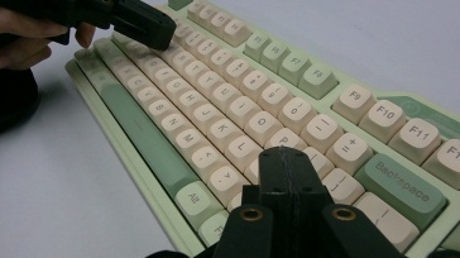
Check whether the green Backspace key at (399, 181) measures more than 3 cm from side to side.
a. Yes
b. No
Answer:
b.
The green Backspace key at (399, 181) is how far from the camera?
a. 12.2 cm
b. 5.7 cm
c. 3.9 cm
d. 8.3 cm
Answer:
a.
